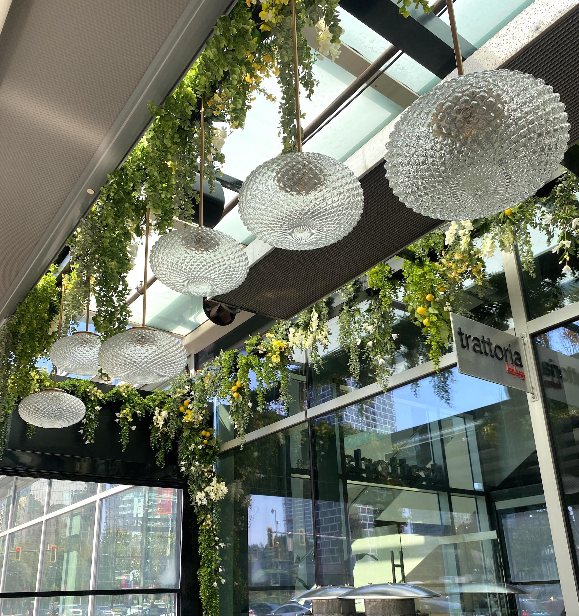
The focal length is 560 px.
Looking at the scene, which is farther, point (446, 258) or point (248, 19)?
point (446, 258)

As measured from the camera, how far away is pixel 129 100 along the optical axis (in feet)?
7.55

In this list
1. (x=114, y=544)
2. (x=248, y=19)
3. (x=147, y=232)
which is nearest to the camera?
(x=248, y=19)

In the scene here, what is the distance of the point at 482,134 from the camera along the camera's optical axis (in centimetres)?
134

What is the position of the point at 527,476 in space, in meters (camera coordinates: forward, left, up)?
(3.61, -1.55, -1.10)

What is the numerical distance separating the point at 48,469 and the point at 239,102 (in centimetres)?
556

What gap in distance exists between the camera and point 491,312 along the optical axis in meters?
4.05

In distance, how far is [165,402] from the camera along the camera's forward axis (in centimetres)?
705

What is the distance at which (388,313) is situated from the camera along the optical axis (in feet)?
15.1

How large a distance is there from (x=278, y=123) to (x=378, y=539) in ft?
10.8

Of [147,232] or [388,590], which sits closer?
[147,232]

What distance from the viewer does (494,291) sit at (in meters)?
4.07

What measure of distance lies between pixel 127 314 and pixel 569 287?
2844 millimetres

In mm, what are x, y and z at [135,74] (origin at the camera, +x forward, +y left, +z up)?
(2174, 601, 915)

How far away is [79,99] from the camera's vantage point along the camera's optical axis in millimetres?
2283

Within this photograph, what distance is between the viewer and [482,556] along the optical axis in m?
3.72

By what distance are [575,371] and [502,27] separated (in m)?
2.11

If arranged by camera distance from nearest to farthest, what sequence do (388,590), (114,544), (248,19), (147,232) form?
(248,19), (147,232), (388,590), (114,544)

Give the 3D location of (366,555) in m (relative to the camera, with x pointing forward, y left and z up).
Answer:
(4.55, -0.63, -2.02)

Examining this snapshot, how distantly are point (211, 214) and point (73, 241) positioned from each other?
97 cm

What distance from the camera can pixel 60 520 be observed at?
6.43 m

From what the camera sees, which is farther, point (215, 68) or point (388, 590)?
point (388, 590)

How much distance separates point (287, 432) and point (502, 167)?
4.78 metres
